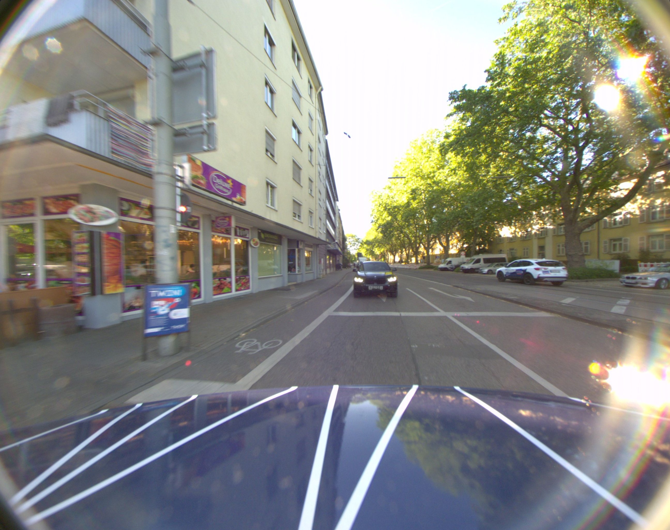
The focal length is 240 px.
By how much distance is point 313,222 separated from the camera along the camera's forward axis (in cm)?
2052

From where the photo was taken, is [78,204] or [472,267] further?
[472,267]

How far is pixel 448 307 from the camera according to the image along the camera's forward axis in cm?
928

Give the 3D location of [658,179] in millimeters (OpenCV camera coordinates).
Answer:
(31160, -8472, 22739)

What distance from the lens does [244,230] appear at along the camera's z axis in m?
10.7

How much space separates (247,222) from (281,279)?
5.85m

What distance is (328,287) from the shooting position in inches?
614

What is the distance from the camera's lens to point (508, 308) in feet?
28.5

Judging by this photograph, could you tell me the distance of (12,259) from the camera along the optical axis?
20.4ft

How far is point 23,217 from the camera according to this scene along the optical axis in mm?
5632

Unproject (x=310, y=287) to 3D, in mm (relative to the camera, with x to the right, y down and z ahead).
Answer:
(-1703, 1285, 15334)

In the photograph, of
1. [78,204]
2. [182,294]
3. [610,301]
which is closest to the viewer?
[182,294]

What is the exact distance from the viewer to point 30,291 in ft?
18.8

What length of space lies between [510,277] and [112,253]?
20.5 m

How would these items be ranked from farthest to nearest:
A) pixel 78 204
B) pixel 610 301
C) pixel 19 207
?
pixel 610 301 → pixel 19 207 → pixel 78 204

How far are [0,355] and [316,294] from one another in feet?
30.5

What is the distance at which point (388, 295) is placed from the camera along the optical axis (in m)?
10.3

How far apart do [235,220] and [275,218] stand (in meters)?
4.77

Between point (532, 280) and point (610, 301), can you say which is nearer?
point (610, 301)

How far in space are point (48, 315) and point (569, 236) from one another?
29356 millimetres

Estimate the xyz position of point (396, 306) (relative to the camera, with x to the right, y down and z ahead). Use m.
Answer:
(2.51, 1.61, 9.79)

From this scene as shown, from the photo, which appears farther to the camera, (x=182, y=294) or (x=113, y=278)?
(x=113, y=278)

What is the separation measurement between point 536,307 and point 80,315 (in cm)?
1298
